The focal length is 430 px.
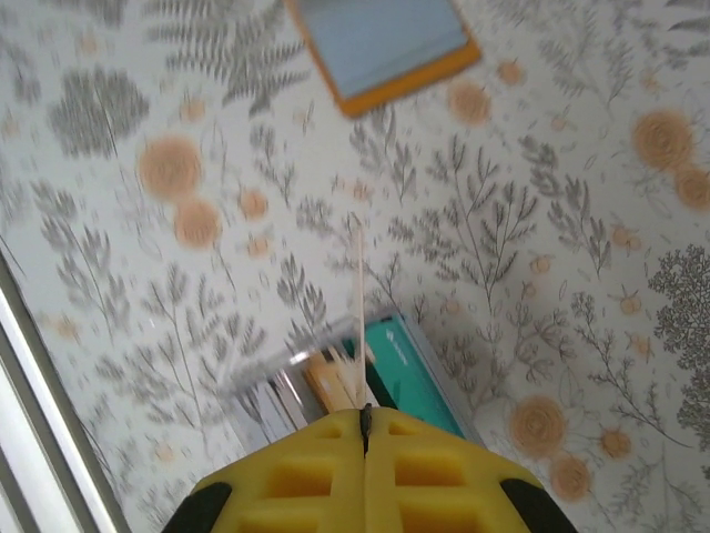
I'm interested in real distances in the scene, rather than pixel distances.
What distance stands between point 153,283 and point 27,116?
0.134m

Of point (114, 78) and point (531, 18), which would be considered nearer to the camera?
point (114, 78)

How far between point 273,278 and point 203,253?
47mm

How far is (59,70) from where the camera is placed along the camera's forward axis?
0.276 m

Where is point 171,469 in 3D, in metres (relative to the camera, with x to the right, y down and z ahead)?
(-0.115, 0.125, 0.264)

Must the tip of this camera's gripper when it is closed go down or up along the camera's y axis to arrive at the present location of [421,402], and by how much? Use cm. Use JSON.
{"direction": "down", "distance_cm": 3.1}

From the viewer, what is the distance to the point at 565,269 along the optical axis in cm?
29.3

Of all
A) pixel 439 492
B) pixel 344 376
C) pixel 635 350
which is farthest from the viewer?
pixel 635 350

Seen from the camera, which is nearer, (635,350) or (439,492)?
(439,492)

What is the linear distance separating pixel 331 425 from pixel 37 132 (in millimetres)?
297

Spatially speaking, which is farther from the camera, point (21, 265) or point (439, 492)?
point (21, 265)

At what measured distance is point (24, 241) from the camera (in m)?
0.267

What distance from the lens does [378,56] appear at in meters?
0.283

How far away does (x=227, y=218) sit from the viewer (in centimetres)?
27.8

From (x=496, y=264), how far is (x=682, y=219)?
0.141 metres

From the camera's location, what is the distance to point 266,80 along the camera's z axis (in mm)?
286

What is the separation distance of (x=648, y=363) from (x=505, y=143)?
0.589 ft

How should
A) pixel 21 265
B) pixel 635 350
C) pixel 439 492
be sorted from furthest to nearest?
1. pixel 635 350
2. pixel 21 265
3. pixel 439 492

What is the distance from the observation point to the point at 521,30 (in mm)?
303

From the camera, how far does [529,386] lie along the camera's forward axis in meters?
0.286

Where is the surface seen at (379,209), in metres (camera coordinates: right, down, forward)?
(0.014, -0.037, 0.286)

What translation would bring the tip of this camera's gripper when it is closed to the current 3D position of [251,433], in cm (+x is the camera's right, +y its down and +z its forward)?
(-6.4, 6.3, 16.1)

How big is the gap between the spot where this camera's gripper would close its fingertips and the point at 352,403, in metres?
0.128

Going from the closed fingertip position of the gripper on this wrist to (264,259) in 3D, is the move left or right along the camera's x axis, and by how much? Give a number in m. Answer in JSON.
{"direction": "left", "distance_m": 0.061}

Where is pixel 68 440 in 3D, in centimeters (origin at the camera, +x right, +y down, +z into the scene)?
(-17.6, 10.6, 26.0)

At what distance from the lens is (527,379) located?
28.6 cm

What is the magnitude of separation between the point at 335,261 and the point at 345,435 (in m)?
0.206
